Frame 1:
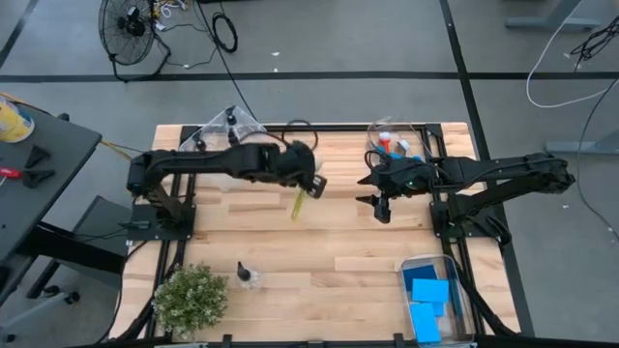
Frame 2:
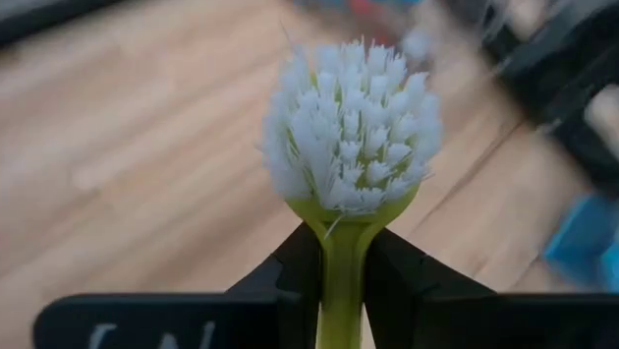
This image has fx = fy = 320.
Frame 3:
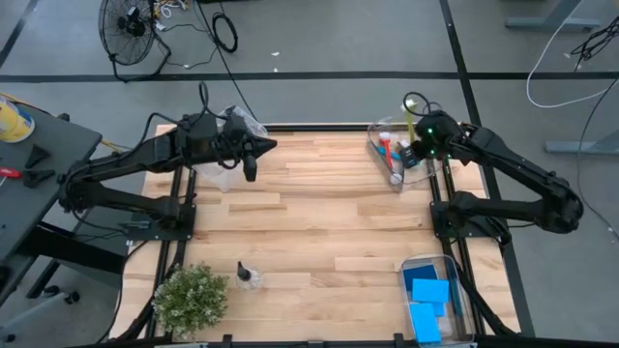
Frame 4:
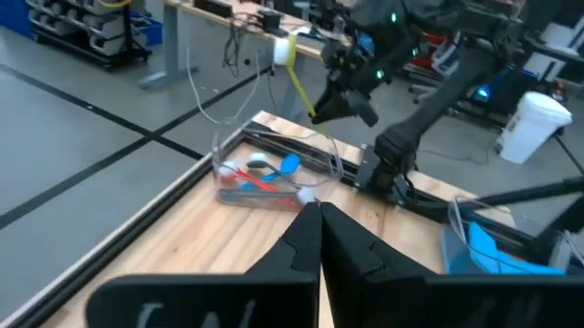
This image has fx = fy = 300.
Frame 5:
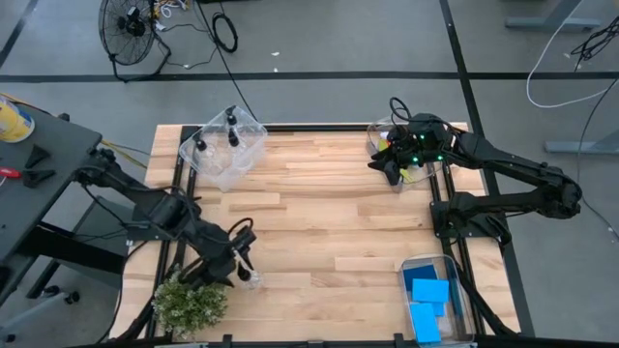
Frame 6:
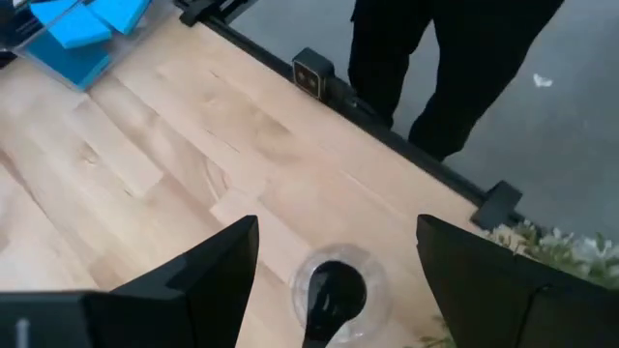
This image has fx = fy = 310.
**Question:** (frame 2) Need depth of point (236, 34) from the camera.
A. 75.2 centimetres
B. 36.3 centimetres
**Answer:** B

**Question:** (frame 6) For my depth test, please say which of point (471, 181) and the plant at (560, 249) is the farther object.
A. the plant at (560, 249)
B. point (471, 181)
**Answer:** B

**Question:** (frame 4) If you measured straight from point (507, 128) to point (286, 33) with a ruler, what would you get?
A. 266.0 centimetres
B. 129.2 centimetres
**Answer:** A

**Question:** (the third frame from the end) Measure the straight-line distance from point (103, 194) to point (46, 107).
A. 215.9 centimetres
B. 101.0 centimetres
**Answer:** B

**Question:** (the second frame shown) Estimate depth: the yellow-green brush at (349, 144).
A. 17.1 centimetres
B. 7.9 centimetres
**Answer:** B

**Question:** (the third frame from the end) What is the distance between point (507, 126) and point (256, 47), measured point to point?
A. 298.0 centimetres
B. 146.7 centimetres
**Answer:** A

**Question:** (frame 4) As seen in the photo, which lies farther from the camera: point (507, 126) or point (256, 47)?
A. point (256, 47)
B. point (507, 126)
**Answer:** A

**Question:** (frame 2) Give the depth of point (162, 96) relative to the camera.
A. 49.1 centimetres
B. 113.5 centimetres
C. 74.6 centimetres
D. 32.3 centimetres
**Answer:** D

